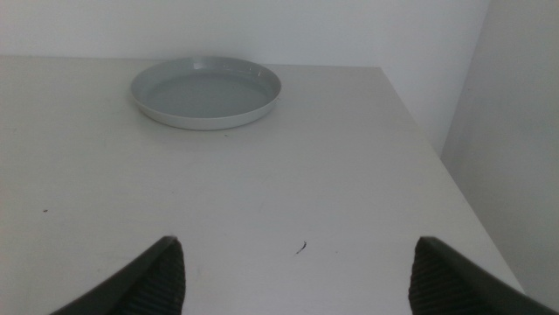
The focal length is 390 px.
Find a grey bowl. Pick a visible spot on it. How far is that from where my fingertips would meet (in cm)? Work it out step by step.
Where the fingertips would meet: pixel (301, 262), depth ≈ 11.9 cm
Grey bowl: pixel (198, 93), depth ≈ 52.2 cm
Ahead = object depth - fingertip depth = 52.2 - 11.9 = 40.3 cm
Right of the fingertips ≈ -11.4 cm
Down from the fingertips ≈ -11.5 cm
Total distance = √(ahead² + right² + down²) = √(40.3² + (-11.4)² + (-11.5)²) = 43.4 cm
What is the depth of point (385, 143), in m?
0.441
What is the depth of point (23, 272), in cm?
28.0
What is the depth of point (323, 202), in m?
0.356
